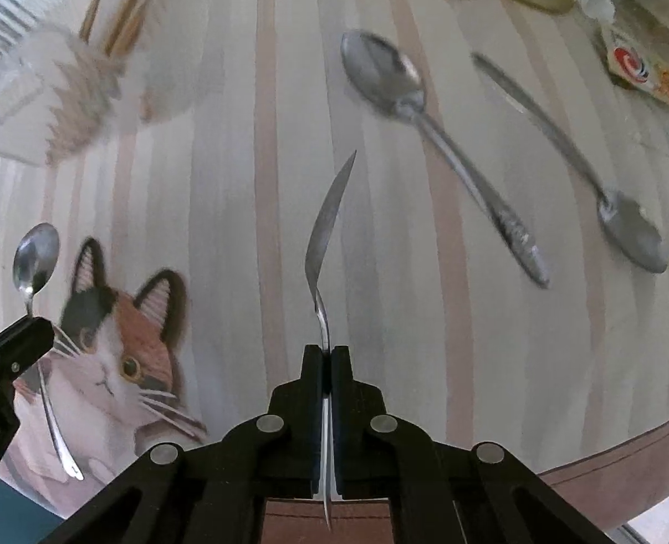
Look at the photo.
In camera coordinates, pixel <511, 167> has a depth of 14.8 centimeters.
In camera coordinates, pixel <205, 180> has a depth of 16.4 centimeters.
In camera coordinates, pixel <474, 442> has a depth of 14.0 centimeters.
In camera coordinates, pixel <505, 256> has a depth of 14.6 centimeters.
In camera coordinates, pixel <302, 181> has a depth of 15.8 centimeters.
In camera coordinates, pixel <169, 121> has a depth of 16.9 centimeters.
